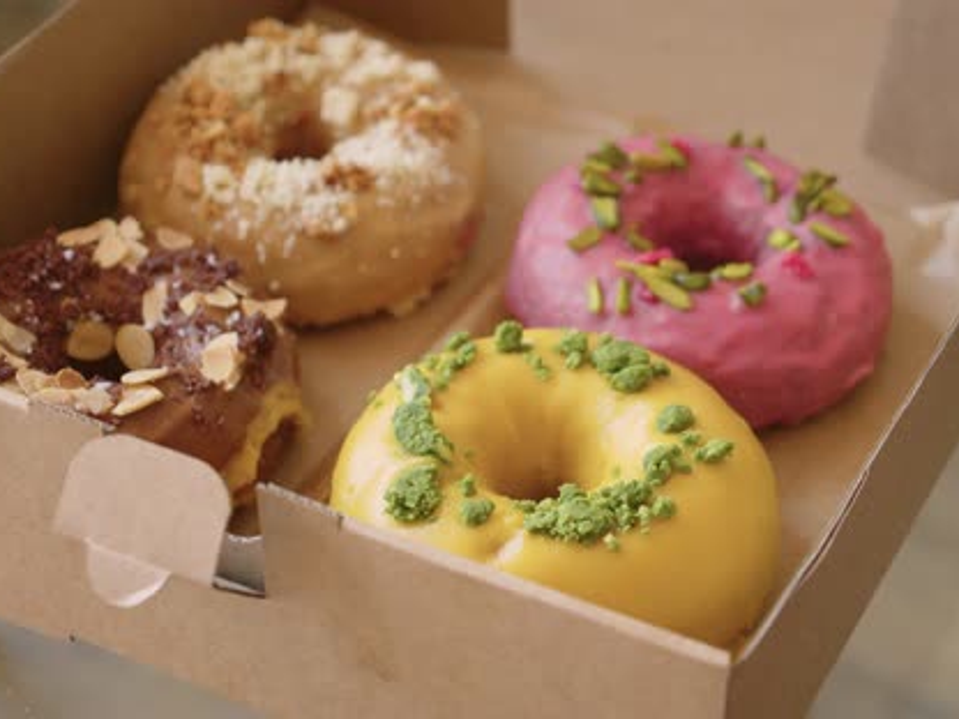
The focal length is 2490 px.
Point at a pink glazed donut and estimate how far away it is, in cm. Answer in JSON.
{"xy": [711, 268], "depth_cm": 64.2}
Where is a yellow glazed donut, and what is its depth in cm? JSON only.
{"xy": [572, 475], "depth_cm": 55.5}
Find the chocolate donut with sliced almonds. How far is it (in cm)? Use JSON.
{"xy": [130, 342], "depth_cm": 57.5}
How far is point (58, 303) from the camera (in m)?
0.577
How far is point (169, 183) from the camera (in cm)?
61.8
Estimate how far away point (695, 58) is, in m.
0.729
